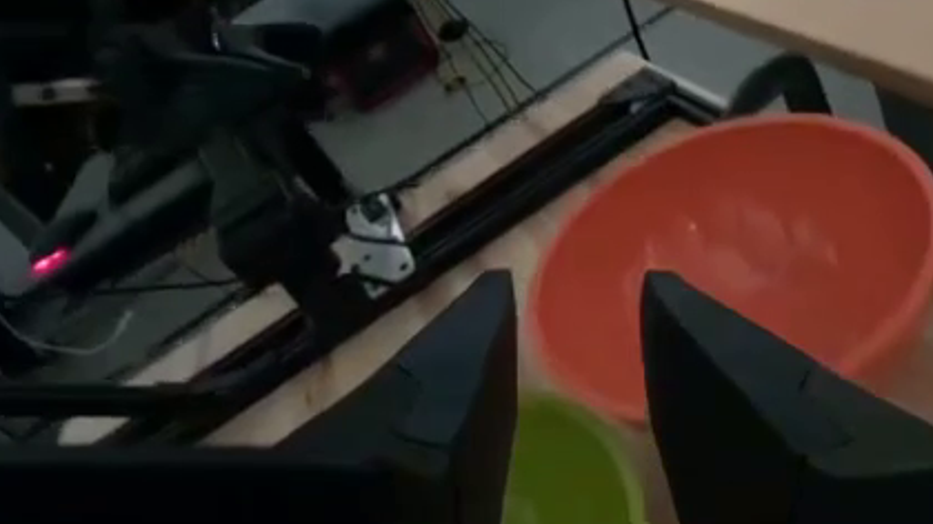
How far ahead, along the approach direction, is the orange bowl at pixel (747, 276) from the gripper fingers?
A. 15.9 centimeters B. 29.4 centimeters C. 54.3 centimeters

B.

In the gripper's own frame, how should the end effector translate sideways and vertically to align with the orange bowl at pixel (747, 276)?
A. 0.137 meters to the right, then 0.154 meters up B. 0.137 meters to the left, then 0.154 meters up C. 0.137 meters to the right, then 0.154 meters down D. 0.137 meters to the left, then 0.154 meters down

C.

